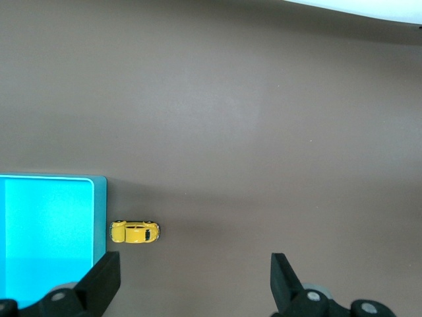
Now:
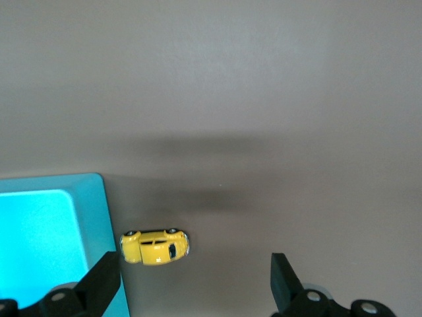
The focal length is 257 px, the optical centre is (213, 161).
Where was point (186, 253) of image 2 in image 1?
[157, 238]
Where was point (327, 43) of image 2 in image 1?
[257, 115]
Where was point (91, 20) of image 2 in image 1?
[120, 82]
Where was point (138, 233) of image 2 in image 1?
[124, 221]
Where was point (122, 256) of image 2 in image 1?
[109, 239]
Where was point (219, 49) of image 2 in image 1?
[194, 109]
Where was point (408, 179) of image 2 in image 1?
[303, 202]
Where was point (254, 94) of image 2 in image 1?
[212, 138]
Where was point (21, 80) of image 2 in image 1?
[66, 110]
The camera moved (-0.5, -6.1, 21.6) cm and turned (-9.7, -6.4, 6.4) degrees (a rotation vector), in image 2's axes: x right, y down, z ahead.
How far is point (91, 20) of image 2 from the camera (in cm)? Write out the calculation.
In image 1: (120, 82)
Lens distortion: small
Without the rotation = (120, 82) rotated by (9.7, 6.4, -6.4) degrees = (136, 45)
Parallax in x = 136 - 91 = 45 px
Pixels from centre = 136 - 213 = -77 px
Depth = (focal length · move right - pixels from centre · move ahead) / parallax = (257 · (-0.5) - (-77) · 21.6) / 45 = (-128.5 - (-1663.2)) / 45 = 1534.7 / 45 = 34.1 cm
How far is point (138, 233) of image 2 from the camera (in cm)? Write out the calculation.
In image 1: (124, 221)
Lens distortion: small
Without the rotation = (124, 221) rotated by (9.7, 6.4, -6.4) degrees = (161, 183)
Parallax in y = 183 - 233 = -50 px
Pixels from centre = 183 - 161 = 22 px
Depth = (focal length · move down - pixels from centre · move ahead) / parallax = (257 · (-6.1) - 22 · 21.6) / (-50) = (-1567.7 - 475.2) / (-50) = -2042.9 / (-50) = 40.9 cm
